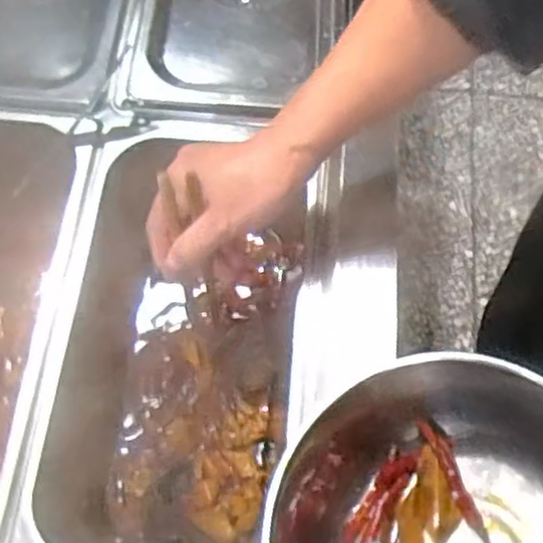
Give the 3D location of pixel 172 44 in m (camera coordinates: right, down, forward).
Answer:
(-0.082, -0.187, 0.562)

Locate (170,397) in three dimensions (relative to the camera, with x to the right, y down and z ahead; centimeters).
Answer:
(-8.4, 10.4, 59.1)

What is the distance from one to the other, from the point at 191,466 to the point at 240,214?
0.23 metres

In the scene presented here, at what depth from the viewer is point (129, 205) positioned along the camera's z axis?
62.3cm

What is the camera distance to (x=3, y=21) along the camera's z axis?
22.67 inches

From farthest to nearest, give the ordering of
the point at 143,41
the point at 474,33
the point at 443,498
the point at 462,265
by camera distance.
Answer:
the point at 462,265 > the point at 143,41 > the point at 443,498 > the point at 474,33

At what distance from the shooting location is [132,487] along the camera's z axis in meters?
0.56

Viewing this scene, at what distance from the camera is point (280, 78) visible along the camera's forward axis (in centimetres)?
56.0

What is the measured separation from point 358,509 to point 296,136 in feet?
0.76

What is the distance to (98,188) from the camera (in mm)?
531

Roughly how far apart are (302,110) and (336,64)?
1.33 inches

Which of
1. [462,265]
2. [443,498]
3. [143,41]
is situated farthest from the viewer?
[462,265]

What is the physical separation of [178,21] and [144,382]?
0.30 meters

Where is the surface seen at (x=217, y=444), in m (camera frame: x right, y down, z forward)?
(-0.043, 0.138, 0.571)

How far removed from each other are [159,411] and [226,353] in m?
0.07

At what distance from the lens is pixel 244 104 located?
54.5 centimetres

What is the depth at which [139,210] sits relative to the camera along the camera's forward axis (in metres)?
0.63

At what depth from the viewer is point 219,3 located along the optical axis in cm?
59.1

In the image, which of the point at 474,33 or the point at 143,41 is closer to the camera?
the point at 474,33

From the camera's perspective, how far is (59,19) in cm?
57.6

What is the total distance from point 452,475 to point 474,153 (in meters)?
1.09

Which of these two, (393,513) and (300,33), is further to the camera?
(300,33)
